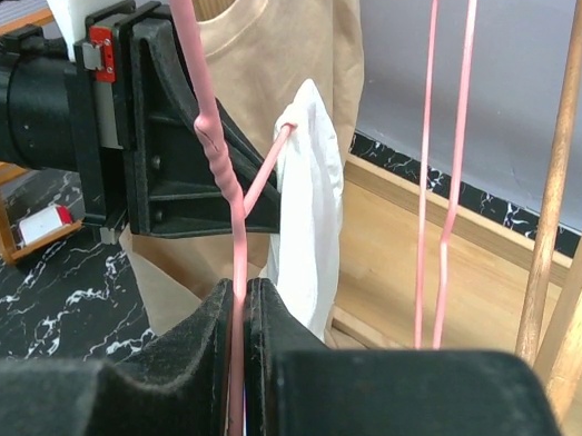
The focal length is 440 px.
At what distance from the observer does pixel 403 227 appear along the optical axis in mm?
665

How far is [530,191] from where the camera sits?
0.673 m

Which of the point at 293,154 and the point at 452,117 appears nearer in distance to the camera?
the point at 293,154

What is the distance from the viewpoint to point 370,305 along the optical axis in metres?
0.604

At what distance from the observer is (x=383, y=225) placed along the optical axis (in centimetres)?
66.8

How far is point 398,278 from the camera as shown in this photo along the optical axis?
0.623 meters

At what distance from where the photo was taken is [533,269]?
0.249 metres

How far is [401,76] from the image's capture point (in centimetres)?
66.9

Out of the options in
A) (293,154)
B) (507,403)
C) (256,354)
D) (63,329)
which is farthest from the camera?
(63,329)

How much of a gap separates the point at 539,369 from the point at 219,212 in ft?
0.652

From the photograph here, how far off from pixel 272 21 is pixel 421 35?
0.302 metres

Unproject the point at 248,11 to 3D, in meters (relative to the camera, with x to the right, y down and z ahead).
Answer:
(-0.034, -0.164, 0.352)

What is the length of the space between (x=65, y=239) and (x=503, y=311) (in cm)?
66.4

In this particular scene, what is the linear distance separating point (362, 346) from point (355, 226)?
19.0 cm

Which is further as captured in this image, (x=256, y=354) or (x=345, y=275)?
(x=345, y=275)

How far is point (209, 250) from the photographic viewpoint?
1.344ft

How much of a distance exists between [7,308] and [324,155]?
613 millimetres

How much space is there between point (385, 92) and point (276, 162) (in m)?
0.534

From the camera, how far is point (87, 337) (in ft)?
1.975

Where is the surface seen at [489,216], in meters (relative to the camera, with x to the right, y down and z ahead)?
(0.298, -0.002, 0.676)

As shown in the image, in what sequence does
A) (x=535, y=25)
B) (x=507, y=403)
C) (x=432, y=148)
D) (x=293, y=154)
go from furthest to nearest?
(x=432, y=148) > (x=535, y=25) > (x=293, y=154) > (x=507, y=403)

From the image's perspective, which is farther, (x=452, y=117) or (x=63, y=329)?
(x=452, y=117)

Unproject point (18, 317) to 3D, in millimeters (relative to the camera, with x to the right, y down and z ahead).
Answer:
(-408, 149, 622)
